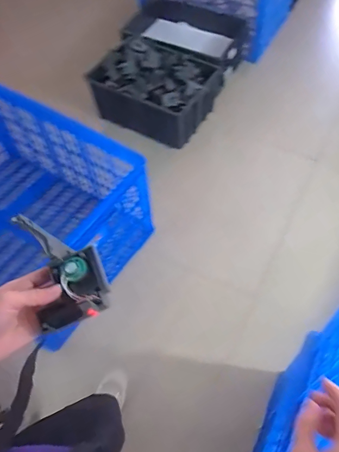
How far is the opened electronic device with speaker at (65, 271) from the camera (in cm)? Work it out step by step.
Endpoints: (19, 214), (51, 331)
Real span ~ 13.6 cm
Apparent span = sqrt((51 - 19)**2 + (331 - 214)**2) = 121 px
Focal length ~ 370 px
Distance = focal length * real span / apparent span = 370 * 13.6 / 121 = 41.6 cm
